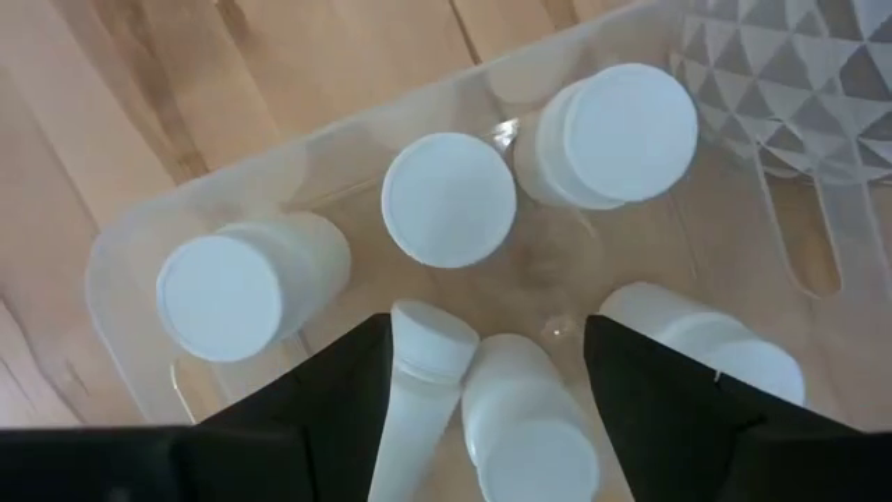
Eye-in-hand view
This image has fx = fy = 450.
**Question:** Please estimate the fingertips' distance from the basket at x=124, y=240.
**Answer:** roughly 176 mm

